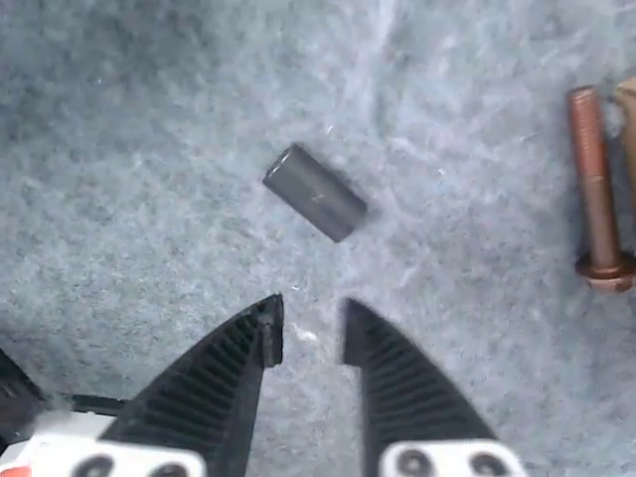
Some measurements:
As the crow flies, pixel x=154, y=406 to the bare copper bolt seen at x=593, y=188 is 15.7 centimetres.
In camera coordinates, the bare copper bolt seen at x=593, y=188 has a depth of 16.0 centimetres.
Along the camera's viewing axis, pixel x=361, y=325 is 11.8 centimetres out.
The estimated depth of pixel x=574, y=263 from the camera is 18.7 centimetres.
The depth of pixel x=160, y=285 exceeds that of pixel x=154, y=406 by 11.3 centimetres.
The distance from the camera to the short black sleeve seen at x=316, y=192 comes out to 16.8 centimetres.
